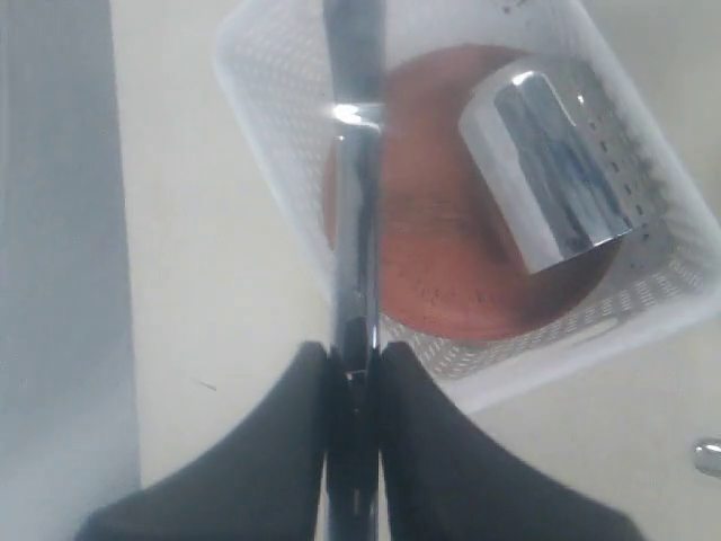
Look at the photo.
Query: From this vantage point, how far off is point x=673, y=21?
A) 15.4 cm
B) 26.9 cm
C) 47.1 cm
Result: B
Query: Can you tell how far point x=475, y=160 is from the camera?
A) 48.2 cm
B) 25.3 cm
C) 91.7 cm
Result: B
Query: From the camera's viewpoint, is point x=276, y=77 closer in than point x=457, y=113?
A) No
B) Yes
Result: A
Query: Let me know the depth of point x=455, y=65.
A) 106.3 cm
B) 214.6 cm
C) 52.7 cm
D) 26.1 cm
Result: D
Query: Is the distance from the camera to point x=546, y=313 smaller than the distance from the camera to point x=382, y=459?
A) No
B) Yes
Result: A
